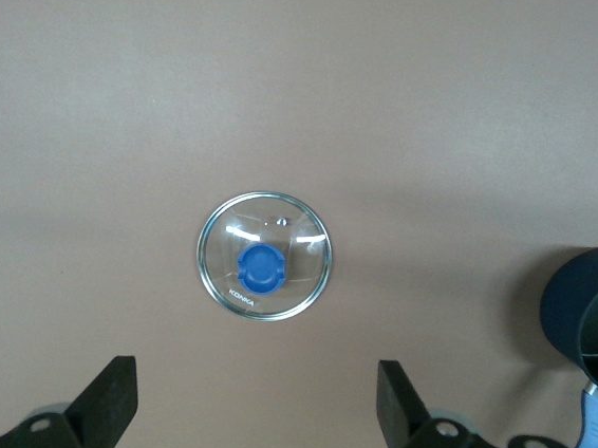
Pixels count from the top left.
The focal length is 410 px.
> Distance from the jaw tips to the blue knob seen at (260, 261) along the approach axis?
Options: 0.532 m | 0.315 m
0.315 m
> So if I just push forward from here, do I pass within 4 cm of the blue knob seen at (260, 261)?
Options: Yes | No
Yes
